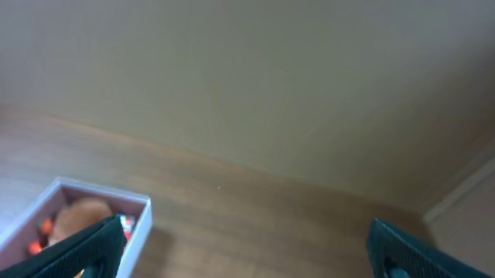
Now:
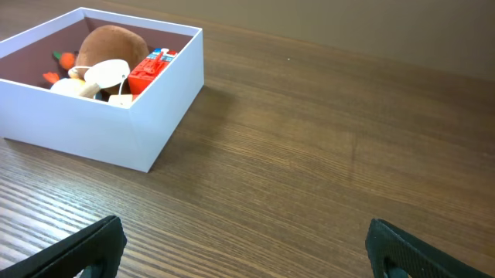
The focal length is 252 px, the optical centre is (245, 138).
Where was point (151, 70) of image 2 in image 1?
hidden
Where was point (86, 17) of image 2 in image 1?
[62, 186]
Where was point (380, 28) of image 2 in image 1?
[284, 161]
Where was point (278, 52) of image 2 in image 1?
[212, 179]
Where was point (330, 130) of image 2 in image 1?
[239, 263]
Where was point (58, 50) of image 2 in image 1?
[40, 220]
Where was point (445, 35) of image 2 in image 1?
[325, 169]
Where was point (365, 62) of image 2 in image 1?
[275, 185]
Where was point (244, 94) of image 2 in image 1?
[181, 232]
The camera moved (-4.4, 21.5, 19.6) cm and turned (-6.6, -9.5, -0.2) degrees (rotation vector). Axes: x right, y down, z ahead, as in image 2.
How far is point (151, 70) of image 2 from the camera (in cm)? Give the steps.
In image 1: hidden, so can't triangulate
Depth ≈ 30.2 cm
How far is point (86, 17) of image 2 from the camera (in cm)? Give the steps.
In image 1: (62, 186)
Lens distortion: small
Without the rotation = (62, 186) rotated by (6.6, 9.5, 0.2) degrees = (121, 153)
Shift in y = 153 - 17 = 136 px
Pixels from centre = 153 - 138 = 15 px
Depth = (focal length · move down - pixels from centre · move ahead) / shift = (252 · 21.5 - 15 · 19.6) / 136 = (5418 - 294) / 136 = 5124 / 136 = 37.7 cm
